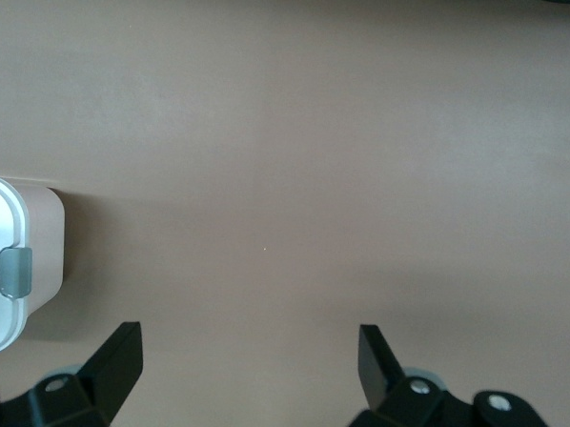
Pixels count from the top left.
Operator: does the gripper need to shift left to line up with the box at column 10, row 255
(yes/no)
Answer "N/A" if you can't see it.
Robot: yes
